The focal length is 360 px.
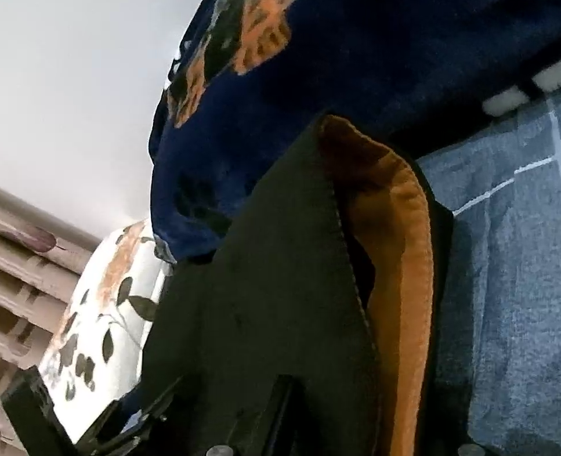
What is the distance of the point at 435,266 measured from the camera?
3.83 inches

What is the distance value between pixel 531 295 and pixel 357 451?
67 mm

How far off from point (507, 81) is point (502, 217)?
2.33 inches

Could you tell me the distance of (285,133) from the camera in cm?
17.8

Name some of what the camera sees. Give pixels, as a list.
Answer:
- pants (294, 260)

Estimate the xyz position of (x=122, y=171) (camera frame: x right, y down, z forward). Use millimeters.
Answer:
(-308, -119, 642)

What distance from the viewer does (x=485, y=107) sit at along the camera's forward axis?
5.05 inches

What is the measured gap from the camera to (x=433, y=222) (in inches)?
4.02

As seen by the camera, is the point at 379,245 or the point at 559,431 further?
the point at 379,245

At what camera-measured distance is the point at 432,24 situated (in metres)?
0.107

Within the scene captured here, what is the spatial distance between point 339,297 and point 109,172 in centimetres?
67.7

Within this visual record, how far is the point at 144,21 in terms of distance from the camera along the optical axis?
35.8 cm

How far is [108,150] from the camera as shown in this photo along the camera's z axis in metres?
0.596

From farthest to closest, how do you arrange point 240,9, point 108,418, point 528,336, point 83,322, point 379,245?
point 83,322, point 108,418, point 240,9, point 379,245, point 528,336

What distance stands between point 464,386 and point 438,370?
0.012m

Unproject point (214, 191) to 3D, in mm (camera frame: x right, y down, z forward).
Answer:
(-47, -26, 249)

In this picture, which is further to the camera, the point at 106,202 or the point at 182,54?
the point at 106,202

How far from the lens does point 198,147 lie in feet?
0.767
